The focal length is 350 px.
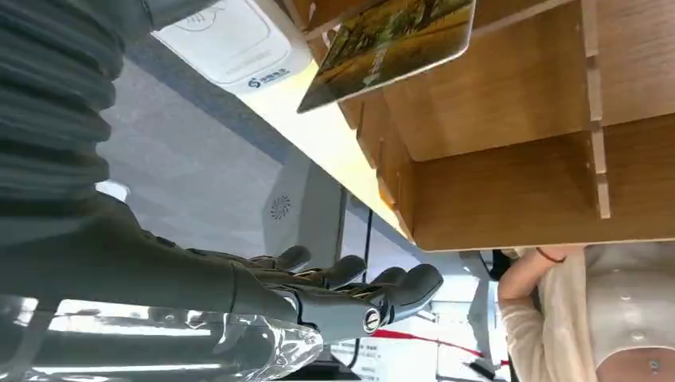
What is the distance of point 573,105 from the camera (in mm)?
177

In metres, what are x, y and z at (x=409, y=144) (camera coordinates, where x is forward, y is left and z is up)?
(0.225, -0.047, 0.032)

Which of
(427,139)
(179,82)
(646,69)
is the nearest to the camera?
(646,69)

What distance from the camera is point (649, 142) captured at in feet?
0.548

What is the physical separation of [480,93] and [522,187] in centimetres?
5.7

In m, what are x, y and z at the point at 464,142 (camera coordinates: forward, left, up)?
(0.213, -0.078, 0.032)

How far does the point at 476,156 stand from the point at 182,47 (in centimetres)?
20.5

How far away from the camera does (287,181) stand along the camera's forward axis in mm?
1280

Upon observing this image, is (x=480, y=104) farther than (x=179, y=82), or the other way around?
(x=179, y=82)

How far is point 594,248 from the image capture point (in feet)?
2.361

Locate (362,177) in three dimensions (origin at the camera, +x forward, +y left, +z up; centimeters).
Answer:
(43.7, -3.1, 2.0)

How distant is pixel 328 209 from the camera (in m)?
1.332

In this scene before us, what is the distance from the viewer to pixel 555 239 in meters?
0.169

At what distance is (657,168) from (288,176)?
1174 millimetres

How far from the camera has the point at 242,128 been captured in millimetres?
1749

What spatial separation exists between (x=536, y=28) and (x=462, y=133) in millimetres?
68

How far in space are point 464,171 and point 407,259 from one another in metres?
3.578

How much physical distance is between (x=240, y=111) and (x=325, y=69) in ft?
5.252

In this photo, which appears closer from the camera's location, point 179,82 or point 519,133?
point 519,133

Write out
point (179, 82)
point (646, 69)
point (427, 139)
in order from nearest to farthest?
1. point (646, 69)
2. point (427, 139)
3. point (179, 82)

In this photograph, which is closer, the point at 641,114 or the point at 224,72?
the point at 641,114

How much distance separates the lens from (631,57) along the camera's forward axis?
15.5cm

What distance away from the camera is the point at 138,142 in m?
2.011
